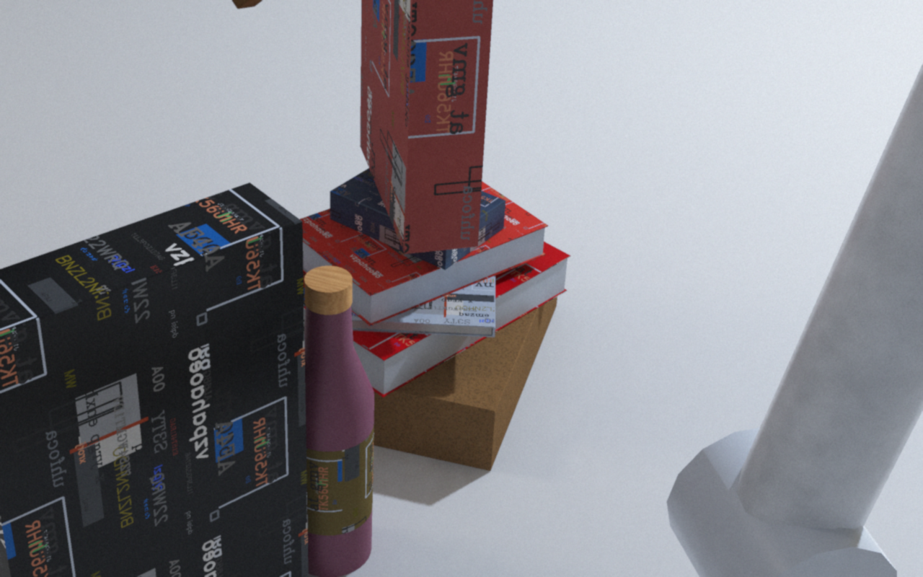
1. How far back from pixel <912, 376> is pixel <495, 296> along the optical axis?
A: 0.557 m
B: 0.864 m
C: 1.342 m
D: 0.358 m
D
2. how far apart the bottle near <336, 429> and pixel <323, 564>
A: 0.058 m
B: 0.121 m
B
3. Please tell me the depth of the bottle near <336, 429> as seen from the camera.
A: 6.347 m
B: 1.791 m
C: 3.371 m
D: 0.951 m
D
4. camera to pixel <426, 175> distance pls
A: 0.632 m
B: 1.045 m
B
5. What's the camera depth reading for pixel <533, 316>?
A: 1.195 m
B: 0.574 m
A
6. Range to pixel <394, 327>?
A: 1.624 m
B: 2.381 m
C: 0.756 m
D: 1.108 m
D
